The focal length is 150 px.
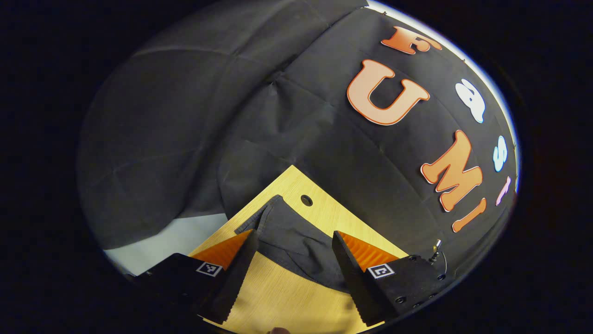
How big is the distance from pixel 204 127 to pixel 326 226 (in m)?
0.628

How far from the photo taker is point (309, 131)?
712 millimetres

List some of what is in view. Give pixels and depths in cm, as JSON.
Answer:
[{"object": "dark blue denim jeans", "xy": [289, 234], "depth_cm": 39.6}, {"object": "pale wooden table", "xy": [320, 211], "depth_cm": 58.3}]

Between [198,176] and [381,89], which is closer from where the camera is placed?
[381,89]

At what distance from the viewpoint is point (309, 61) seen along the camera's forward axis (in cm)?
46.8

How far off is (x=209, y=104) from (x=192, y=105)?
6.7cm

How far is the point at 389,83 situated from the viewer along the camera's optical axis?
1.445ft

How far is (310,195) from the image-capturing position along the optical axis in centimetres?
63.1

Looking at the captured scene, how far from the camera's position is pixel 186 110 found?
32.6 centimetres

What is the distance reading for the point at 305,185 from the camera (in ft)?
2.207

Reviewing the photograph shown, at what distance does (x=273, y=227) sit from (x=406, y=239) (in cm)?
84.7

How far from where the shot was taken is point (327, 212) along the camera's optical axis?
23.77 inches

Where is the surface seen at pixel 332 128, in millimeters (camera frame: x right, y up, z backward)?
(173, 230, -670)

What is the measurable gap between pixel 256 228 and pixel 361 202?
0.568 m

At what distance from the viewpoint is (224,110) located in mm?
461

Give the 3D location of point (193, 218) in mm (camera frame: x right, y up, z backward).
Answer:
(-792, -415, -880)

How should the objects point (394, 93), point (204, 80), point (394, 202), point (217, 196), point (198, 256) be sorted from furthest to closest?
point (217, 196)
point (394, 202)
point (394, 93)
point (204, 80)
point (198, 256)

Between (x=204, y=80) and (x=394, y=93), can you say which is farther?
(x=394, y=93)
